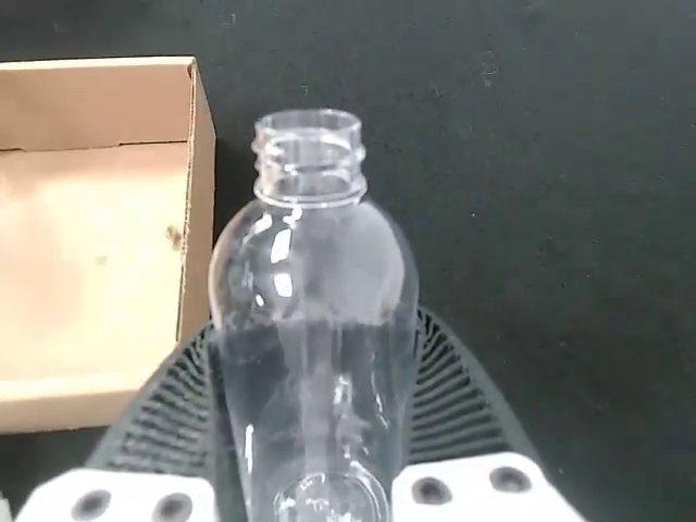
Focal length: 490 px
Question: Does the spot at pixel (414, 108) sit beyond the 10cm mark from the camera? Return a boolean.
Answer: True

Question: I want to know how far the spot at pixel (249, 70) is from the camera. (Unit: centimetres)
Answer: 29.5cm

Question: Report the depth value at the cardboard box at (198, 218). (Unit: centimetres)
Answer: 20.8cm

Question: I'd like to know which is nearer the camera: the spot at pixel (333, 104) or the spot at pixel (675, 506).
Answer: The spot at pixel (675, 506)

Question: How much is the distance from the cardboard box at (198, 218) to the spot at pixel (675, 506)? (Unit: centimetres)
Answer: 21.6cm

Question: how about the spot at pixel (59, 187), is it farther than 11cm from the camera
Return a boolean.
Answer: True

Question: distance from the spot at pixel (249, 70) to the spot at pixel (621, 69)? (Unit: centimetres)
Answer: 21.7cm

